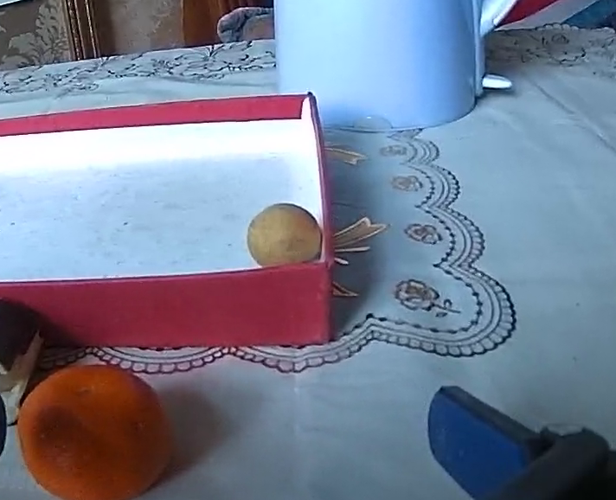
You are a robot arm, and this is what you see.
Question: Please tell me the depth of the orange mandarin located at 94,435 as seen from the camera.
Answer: approximately 0.157 meters

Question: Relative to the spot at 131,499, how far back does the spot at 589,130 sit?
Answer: approximately 0.240 meters

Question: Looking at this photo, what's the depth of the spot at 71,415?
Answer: approximately 0.159 meters

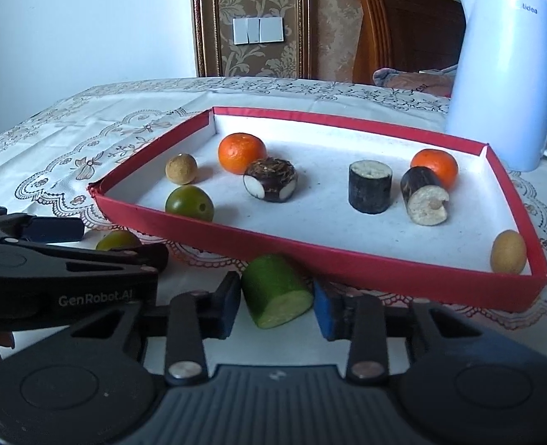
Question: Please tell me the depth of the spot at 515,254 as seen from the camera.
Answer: approximately 0.152 meters

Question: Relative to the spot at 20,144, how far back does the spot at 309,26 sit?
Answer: approximately 0.530 meters

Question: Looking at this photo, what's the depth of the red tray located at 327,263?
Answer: approximately 0.164 meters

